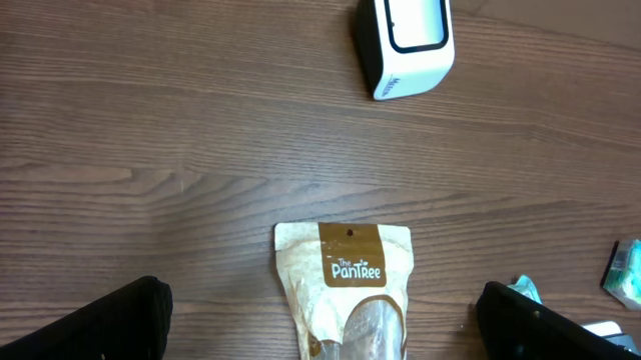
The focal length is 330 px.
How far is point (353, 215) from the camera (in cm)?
35.9
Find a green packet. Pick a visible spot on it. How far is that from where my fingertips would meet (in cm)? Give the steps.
Where the fingertips would meet: at (319, 296), depth: about 9.5 cm
Green packet: at (622, 284), depth: about 40.0 cm
Forward = object depth - fingertip depth = 40.0 - 9.5 = 30.5 cm
Right of the fingertips: about 37.3 cm
Down from the fingertips: about 9.5 cm
Total distance = sqrt(forward^2 + right^2 + down^2) = sqrt(30.5^2 + 37.3^2 + 9.5^2) = 49.1 cm
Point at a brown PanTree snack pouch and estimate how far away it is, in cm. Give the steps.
Location: (344, 261)
Edge pixels: (285, 291), (406, 291)
Apparent size = 406 - 285 = 121 px
True size: about 12.7 cm
Depth = focal length * true size / apparent size = 330 * 12.7 / 121 = 34.6 cm
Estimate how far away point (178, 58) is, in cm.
34.3
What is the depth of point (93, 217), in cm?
29.7
